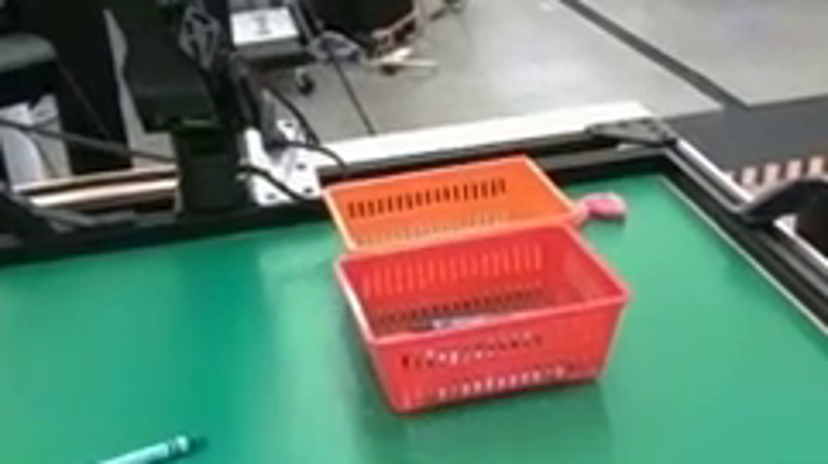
Left or right: which way does the blue crayon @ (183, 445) travel to reach the orange basket @ (506, 286) in this shot?
Right
If the fingers spread to 0.07 metres, is the orange basket @ (506, 286) too wide for them?
Yes
To put the orange basket @ (506, 286) at the blue crayon, which way in the frame must it move? Answer with up or down.
Down
